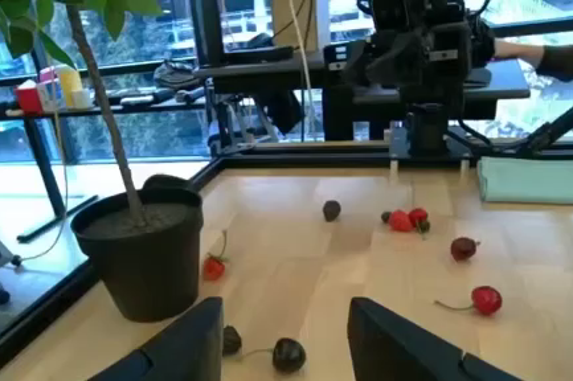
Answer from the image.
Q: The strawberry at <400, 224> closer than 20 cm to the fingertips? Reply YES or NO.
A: NO
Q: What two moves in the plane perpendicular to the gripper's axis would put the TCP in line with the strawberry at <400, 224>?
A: 16.5 cm right and 9.6 cm down
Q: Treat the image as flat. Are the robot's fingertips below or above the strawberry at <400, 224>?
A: below
